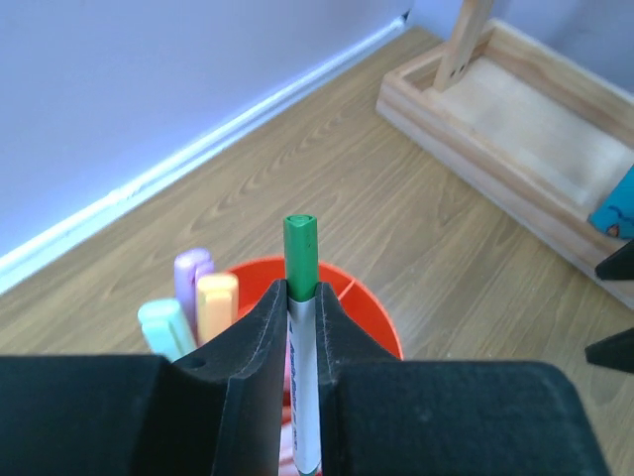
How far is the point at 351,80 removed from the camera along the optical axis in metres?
0.535

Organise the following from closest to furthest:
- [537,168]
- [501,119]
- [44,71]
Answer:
[44,71], [537,168], [501,119]

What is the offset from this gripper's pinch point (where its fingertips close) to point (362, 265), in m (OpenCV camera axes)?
(0.049, 0.004, 0.236)

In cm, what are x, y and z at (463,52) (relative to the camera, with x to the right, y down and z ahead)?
(18.4, -24.4, 49.3)

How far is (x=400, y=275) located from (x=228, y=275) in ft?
0.678

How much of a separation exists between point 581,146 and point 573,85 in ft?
0.289

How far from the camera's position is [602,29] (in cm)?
51.1

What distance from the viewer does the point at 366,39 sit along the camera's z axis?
0.596 meters

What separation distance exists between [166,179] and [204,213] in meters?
0.067

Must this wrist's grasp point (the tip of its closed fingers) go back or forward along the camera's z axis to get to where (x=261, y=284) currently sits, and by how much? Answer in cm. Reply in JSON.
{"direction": "forward", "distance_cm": 13.2}

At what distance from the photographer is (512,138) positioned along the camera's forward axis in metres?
0.494

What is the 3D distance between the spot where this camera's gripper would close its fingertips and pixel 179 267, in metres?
0.104

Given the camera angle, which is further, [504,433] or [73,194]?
[73,194]

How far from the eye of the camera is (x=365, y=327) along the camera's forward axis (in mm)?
281

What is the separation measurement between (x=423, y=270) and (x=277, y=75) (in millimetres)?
309

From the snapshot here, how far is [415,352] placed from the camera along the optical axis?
0.344 metres

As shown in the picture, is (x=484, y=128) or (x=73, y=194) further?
(x=484, y=128)

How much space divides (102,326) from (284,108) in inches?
12.84

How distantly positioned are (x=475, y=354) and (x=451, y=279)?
0.075 metres

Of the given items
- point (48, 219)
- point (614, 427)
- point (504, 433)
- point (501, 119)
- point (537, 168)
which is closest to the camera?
point (504, 433)

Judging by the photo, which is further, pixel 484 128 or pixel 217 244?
pixel 484 128

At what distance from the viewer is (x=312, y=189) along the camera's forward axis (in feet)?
1.410

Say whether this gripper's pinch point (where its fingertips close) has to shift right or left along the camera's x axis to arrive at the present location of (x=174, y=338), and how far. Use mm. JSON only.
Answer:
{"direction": "left", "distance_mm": 70}

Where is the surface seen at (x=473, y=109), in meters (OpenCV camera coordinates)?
(0.206, -0.178, 0.517)

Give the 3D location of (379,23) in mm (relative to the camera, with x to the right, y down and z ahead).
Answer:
(94, -343, 601)

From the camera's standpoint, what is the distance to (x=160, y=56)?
1.175 ft

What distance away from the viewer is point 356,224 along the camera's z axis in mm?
410
